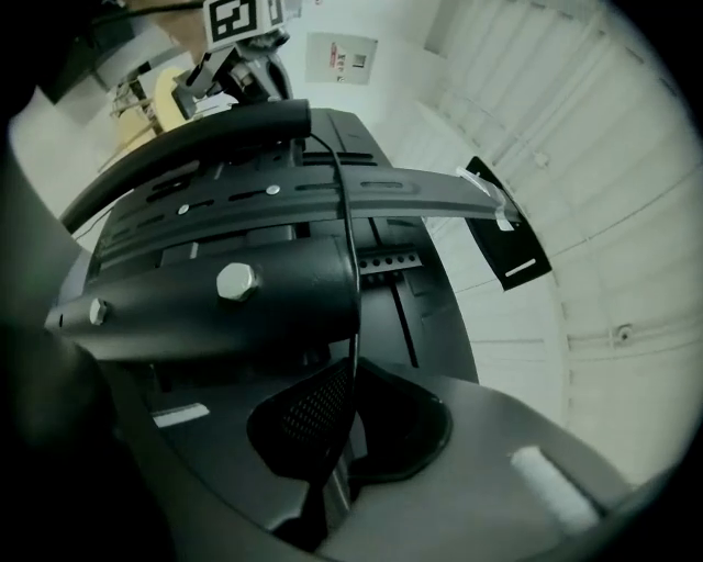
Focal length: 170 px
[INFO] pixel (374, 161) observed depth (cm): 25.8
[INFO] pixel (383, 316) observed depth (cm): 19.7
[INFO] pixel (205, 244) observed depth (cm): 10.5
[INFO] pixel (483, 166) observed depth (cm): 23.4
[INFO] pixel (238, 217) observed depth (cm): 11.1
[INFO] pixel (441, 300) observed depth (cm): 23.3
